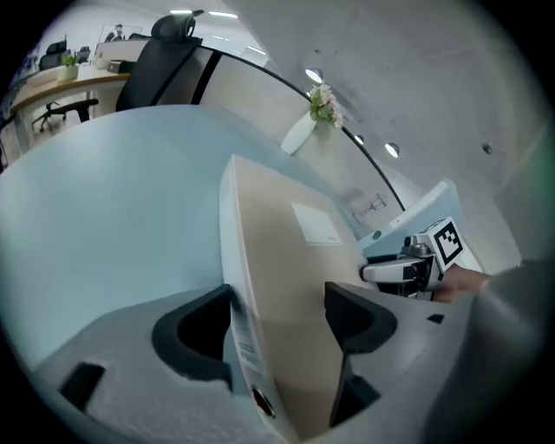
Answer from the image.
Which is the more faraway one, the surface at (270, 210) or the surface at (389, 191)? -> surface at (389, 191)
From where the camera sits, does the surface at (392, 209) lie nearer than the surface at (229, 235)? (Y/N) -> N
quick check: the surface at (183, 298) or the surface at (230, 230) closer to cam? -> surface at (183, 298)
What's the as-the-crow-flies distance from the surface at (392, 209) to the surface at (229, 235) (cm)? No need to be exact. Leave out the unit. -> 94
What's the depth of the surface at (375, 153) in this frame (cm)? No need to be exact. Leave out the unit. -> 490
